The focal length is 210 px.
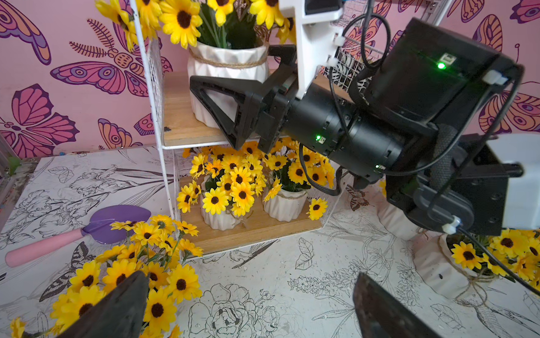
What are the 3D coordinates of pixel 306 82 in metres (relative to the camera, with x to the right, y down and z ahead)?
(0.031, -0.071, 0.184)

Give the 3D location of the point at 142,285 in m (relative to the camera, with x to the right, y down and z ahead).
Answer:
(-0.052, 0.045, 0.081)

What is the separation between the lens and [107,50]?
1.389 feet

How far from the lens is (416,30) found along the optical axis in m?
0.149

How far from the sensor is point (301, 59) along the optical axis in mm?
171

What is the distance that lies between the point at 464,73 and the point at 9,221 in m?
0.669

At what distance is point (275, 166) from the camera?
36.2 centimetres

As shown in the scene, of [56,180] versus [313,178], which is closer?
[313,178]

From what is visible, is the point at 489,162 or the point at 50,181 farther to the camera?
the point at 50,181

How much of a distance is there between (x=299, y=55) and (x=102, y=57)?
49.7cm

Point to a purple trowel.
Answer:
[77,231]

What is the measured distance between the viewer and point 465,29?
0.648 metres

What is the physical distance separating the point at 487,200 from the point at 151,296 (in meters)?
0.302

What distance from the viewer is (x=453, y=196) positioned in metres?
0.184

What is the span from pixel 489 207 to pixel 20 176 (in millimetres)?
796

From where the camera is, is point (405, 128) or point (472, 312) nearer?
point (405, 128)

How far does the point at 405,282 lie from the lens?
1.390 ft

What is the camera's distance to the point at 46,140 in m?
0.475
